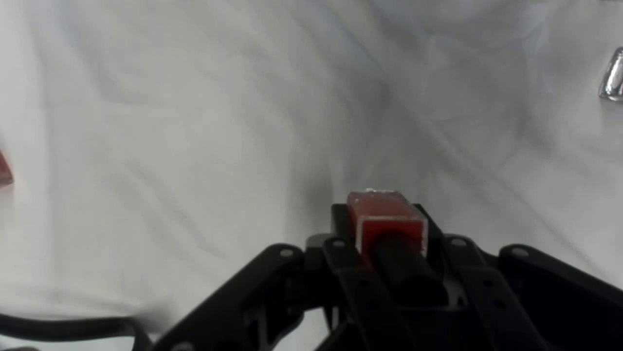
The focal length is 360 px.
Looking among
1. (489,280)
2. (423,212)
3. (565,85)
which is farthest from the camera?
(565,85)

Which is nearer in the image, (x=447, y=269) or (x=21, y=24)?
(x=447, y=269)

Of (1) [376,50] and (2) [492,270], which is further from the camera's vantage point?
(1) [376,50]

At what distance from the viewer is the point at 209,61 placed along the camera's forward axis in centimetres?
20.0

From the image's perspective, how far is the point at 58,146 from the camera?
0.703 ft

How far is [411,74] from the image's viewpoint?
0.20 metres

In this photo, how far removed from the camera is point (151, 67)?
20.2cm

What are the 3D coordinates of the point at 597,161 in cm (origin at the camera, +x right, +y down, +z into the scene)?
(15.9, -0.9, 20.0)

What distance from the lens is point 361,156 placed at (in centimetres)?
20.7

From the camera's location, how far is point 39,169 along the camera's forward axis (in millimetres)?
218

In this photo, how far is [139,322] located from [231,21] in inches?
7.85

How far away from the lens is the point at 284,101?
7.97 inches

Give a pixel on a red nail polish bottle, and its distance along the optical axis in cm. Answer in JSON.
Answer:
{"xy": [389, 234], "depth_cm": 13.3}

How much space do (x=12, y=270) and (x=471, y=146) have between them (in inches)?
11.75

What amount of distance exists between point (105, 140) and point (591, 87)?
275 mm

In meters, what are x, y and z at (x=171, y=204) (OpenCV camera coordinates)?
(-0.087, 0.016, 0.219)

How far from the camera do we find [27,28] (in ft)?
0.66

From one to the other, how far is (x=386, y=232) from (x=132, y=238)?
169mm
